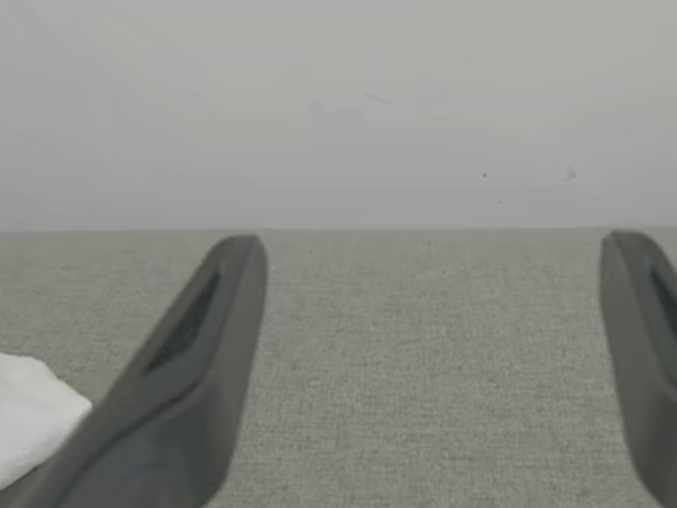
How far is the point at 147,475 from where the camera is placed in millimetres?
85

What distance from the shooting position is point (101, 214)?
2.152ft

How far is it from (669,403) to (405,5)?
50.5 cm

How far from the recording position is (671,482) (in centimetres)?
8.2

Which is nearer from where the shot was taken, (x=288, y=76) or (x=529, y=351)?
(x=529, y=351)

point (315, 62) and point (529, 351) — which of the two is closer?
point (529, 351)

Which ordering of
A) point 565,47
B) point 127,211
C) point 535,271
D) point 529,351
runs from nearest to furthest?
1. point 529,351
2. point 535,271
3. point 565,47
4. point 127,211

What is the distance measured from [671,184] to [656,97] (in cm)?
7.8

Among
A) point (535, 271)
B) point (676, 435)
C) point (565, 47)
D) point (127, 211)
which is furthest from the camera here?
point (127, 211)

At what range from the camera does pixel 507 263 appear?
0.43 meters

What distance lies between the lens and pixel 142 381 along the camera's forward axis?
0.295 ft

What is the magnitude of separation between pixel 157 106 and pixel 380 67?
16.3cm

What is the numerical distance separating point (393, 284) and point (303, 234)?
0.07 meters

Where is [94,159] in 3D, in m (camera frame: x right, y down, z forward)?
(-0.180, -0.071, 0.631)

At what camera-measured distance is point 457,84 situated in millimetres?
584

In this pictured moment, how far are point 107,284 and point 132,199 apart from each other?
0.23 meters

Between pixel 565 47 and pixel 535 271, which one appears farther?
pixel 565 47

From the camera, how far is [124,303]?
1.343 feet

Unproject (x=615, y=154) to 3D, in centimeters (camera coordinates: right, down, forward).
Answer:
(21.0, -7.4, 61.1)

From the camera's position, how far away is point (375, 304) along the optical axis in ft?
1.32

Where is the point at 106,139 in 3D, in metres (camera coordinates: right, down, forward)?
(-0.170, -0.085, 0.621)

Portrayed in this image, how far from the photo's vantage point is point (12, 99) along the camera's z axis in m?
0.61

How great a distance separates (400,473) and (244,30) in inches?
14.01
